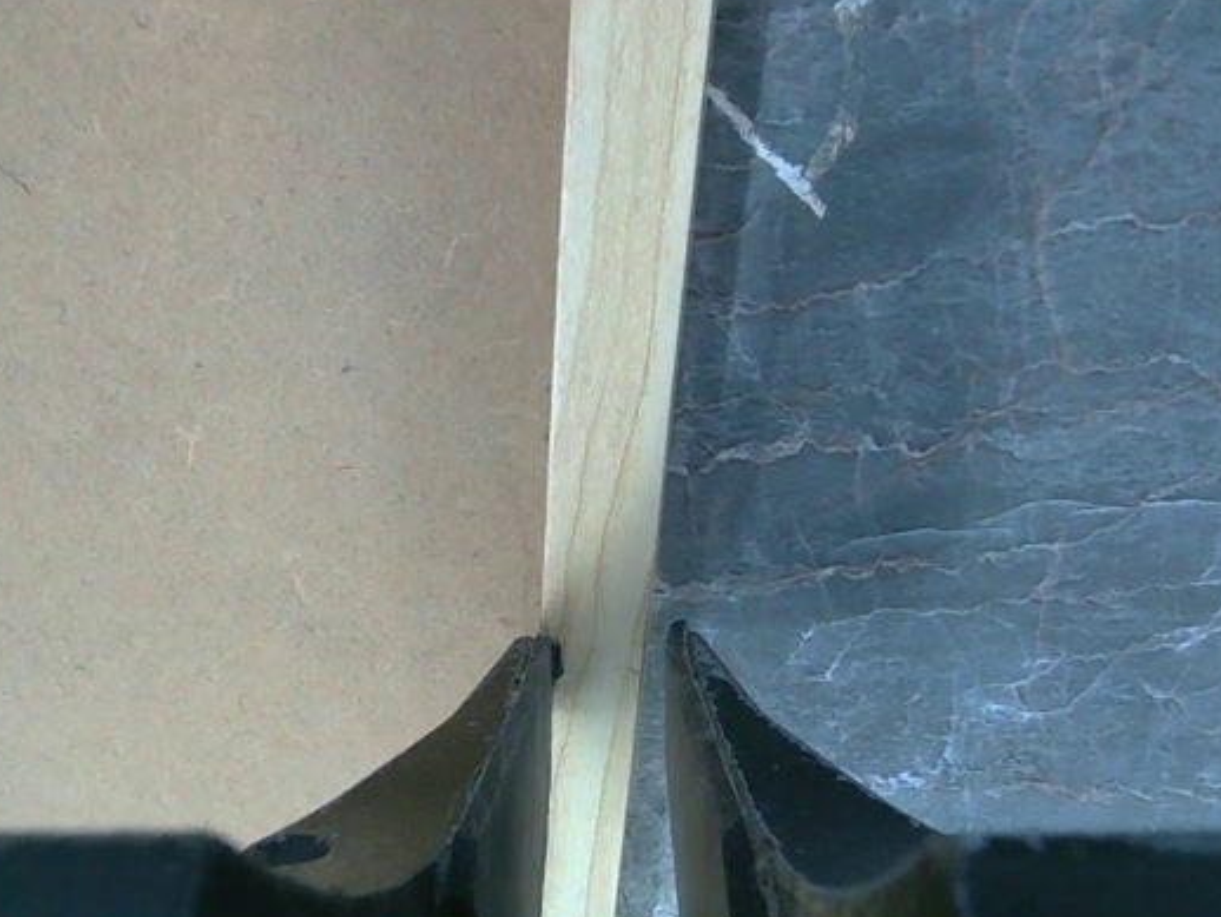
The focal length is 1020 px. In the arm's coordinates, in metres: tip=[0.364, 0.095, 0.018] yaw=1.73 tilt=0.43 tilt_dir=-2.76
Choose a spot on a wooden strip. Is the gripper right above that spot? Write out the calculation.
Wooden strip: at (606, 383)
Going straight down, the gripper lands at: (608, 652)
Offset right in the image ≈ -0.001 m
Offset up in the image ≈ 0.041 m
Image right, in the arm's axes = (cos(yaw), sin(yaw)) = (cos(1.73), sin(1.73)) = (-0.159, 0.987)
Image up, in the arm's axes = (-sin(yaw), cos(yaw)) = (-0.987, -0.159)
Move = offset right × image right + offset up × image up = -0.001 × (-0.159, 0.987) + 0.041 × (-0.987, -0.159) = (-0.040, -0.008) m
Target = tip + move = (0.364, 0.095) + (-0.040, -0.008) = (0.324, 0.087) m
Distance to move = √((-0.040)² + (-0.008)²) = 0.041 m
Lined up (within 0.02 m)? 0.041 ≥ 0.02, so no
